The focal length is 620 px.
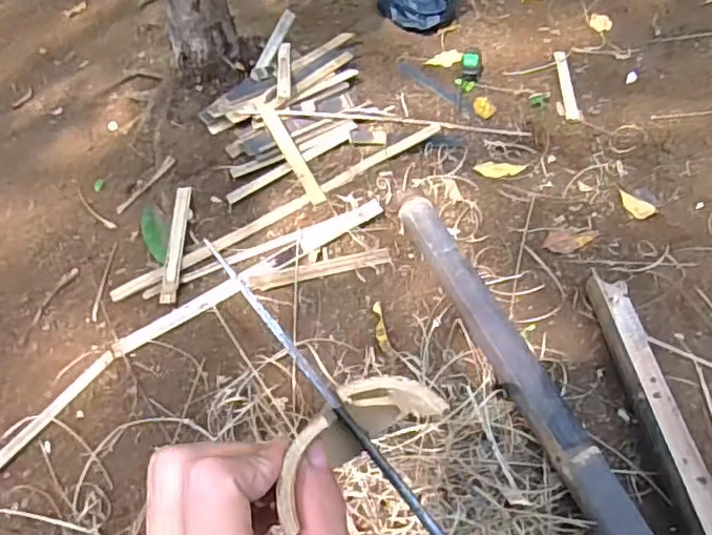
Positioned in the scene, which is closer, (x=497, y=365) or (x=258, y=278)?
(x=497, y=365)

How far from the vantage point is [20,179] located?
1.295m

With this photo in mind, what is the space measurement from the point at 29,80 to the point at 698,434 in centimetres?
162.5

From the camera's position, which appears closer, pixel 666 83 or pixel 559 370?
pixel 559 370

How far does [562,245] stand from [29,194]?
102.3 centimetres

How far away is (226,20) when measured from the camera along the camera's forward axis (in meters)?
1.216

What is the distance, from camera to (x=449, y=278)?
94.9cm

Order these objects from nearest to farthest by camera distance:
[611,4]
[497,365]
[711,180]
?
[497,365] < [711,180] < [611,4]

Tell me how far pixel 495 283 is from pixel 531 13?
92.9cm

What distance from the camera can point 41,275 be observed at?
112.4cm

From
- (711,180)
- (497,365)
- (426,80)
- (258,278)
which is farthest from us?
(426,80)

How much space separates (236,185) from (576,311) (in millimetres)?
638

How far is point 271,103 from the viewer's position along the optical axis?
3.882ft

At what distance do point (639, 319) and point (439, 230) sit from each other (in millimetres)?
340

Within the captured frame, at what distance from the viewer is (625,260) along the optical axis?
1.051m

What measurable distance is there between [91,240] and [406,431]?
2.223 ft

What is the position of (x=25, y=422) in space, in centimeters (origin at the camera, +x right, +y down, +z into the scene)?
(-49.3, 23.1, 95.1)

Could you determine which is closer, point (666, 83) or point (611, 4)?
point (666, 83)

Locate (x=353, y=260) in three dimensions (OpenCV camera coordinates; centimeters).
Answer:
(-0.3, -1.2, 102.9)

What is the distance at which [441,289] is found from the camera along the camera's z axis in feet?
3.321

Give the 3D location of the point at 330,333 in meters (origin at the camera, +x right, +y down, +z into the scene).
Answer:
(-0.040, 0.104, 0.976)

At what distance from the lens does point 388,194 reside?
1105mm

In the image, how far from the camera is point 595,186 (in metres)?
1.167
